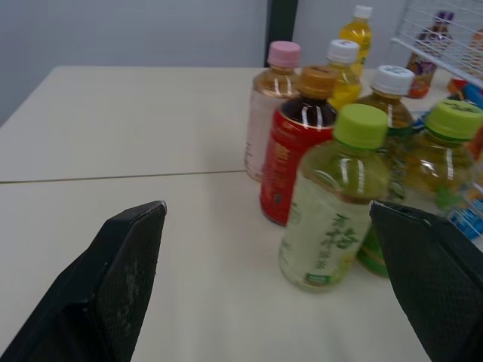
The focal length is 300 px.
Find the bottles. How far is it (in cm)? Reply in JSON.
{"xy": [332, 219], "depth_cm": 20.2}
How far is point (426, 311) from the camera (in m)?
0.073
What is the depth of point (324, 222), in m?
0.206
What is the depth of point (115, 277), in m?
0.063
